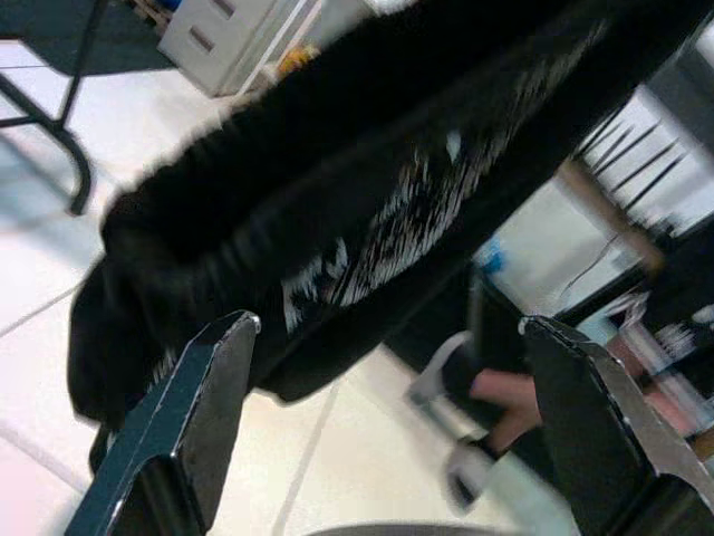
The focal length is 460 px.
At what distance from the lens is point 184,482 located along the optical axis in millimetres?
68

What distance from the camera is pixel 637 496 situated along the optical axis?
0.068m

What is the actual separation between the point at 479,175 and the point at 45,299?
827 millimetres

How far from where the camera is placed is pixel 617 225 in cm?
99.9

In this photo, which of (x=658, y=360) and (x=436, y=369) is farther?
(x=436, y=369)

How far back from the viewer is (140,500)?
6.3cm

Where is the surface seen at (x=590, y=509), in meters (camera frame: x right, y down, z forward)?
(0.040, 0.042, 0.078)

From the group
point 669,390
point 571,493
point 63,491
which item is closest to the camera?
point 571,493

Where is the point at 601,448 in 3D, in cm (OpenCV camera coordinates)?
(4.1, 3.1, 7.7)

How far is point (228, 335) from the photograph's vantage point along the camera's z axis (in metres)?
0.090

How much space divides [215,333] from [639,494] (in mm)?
77

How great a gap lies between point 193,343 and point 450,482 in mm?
1279

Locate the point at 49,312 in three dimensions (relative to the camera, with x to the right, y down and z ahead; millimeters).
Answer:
(-542, 79, 786)

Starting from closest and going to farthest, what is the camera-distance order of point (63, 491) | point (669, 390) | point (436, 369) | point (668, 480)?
point (668, 480) → point (63, 491) → point (669, 390) → point (436, 369)

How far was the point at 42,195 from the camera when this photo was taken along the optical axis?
0.924 metres

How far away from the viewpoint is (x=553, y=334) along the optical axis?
3.91 inches

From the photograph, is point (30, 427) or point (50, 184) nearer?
point (30, 427)

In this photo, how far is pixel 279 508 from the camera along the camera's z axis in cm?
84.4

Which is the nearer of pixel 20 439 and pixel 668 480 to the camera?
pixel 668 480

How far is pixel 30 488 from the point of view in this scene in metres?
0.608
